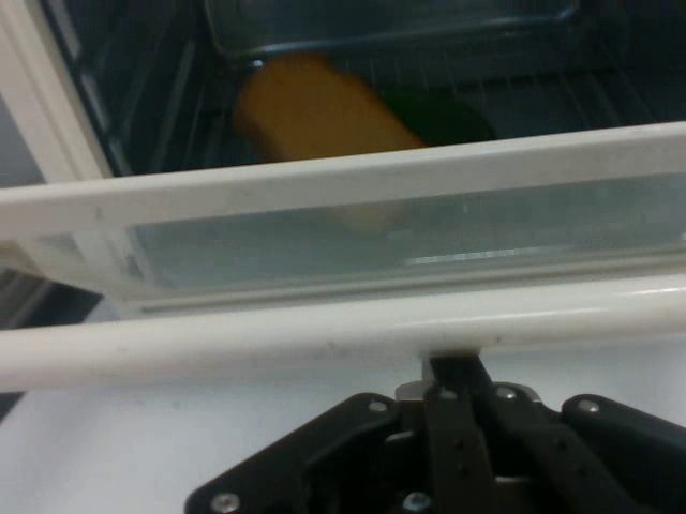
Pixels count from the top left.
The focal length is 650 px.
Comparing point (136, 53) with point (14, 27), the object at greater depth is point (136, 53).
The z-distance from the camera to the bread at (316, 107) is 43.8 centimeters.
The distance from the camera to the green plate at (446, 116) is 45.7 centimeters.
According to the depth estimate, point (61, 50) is 34.3 centimeters from the camera.
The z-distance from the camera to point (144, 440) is 41.6 centimeters.
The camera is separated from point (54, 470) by 40.7 centimeters.
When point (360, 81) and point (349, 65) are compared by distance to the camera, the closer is point (360, 81).
